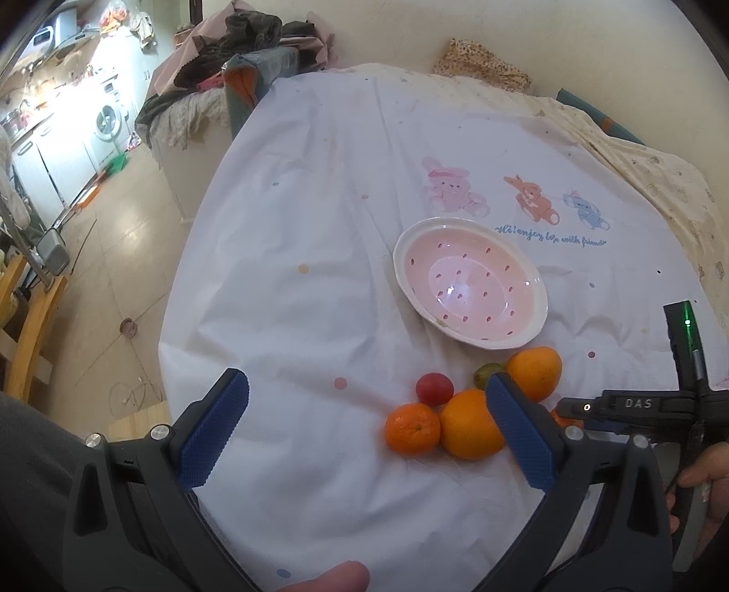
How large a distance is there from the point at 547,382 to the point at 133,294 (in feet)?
4.140

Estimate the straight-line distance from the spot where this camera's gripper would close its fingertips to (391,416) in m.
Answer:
0.093

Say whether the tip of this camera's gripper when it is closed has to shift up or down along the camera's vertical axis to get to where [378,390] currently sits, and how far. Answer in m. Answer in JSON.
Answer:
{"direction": "down", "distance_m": 0.048}

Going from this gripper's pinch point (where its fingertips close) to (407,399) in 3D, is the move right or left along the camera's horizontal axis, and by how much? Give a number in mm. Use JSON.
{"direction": "right", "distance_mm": 36}

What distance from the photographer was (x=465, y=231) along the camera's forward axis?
0.365m

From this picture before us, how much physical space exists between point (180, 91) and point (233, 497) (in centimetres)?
89.1

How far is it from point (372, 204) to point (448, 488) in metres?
0.354

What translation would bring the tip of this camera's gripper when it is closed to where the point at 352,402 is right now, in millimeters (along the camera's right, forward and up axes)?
(-11, 86, -55)

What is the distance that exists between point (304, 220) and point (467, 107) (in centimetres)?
79.9

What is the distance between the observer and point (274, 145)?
409 millimetres

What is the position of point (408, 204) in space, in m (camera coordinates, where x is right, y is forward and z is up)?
(0.062, 0.399, 0.130)

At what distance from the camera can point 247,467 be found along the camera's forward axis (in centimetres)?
16.5

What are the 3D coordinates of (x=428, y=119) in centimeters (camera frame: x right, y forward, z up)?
(15.7, 59.6, 43.1)

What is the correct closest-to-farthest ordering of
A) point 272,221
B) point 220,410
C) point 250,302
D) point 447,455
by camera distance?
point 220,410
point 447,455
point 250,302
point 272,221

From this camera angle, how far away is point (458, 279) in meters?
0.334

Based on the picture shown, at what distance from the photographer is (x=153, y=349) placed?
0.725m

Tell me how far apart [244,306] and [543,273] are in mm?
384

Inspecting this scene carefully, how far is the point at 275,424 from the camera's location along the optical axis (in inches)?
7.54

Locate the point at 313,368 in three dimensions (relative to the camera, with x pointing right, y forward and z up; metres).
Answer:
(-0.044, 0.225, -0.063)

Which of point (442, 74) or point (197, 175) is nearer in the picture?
point (197, 175)

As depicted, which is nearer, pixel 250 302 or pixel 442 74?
pixel 250 302

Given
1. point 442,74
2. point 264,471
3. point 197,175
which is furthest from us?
point 442,74

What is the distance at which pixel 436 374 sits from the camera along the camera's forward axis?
23.4 cm

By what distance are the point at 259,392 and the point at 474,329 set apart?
22.4cm

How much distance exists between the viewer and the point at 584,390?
23.4 cm

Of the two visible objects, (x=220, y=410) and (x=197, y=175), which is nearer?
(x=220, y=410)

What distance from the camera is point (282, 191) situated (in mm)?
367
